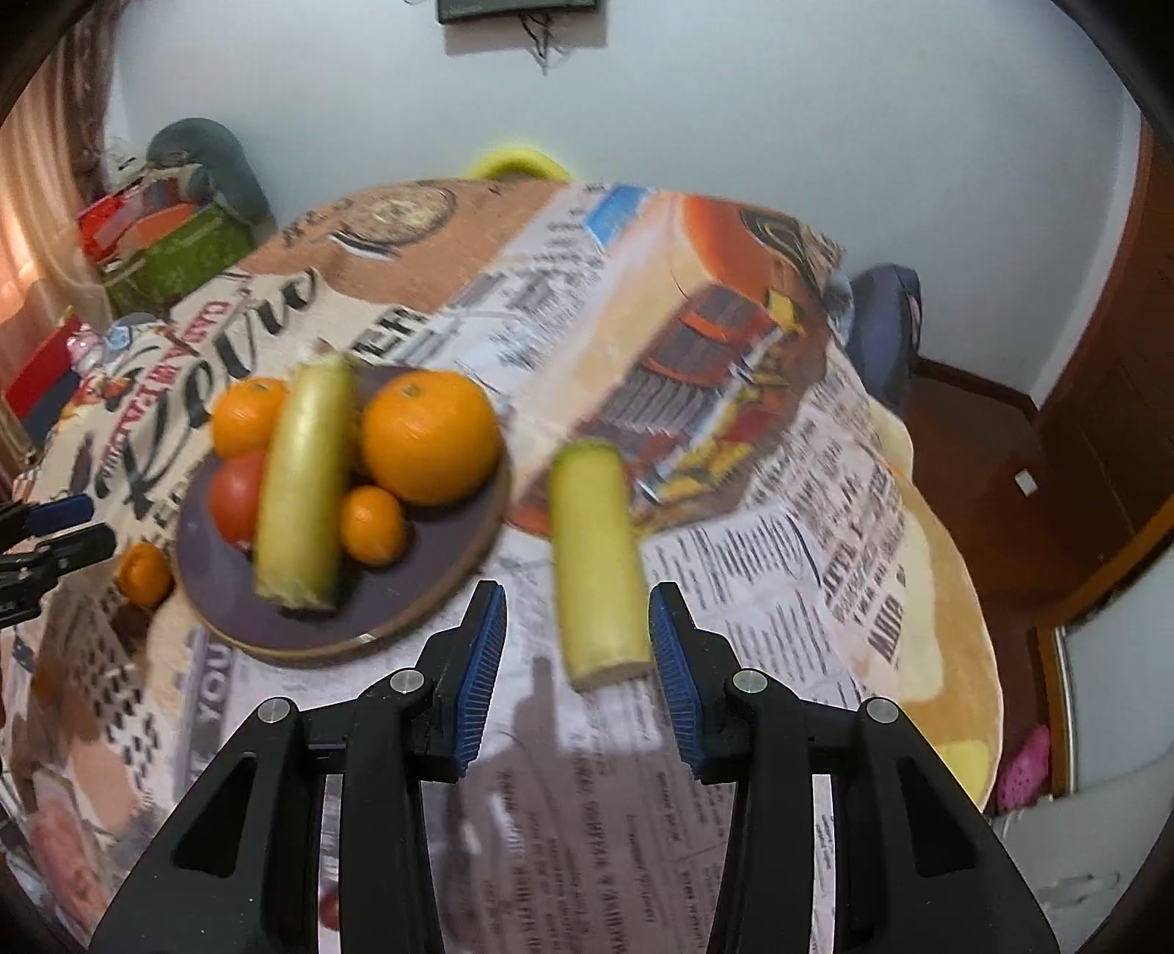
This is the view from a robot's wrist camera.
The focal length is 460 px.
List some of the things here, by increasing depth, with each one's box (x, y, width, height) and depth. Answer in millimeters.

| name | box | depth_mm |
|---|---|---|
| red tomato | [208, 450, 59, 100] | 168 |
| orange fruit | [340, 485, 69, 82] | 179 |
| orange fruit | [361, 371, 141, 135] | 183 |
| orange fruit | [211, 377, 77, 82] | 193 |
| purple plate | [175, 367, 336, 296] | 195 |
| dark blue backpack | [845, 264, 77, 156] | 957 |
| yellow round object | [468, 147, 104, 36] | 965 |

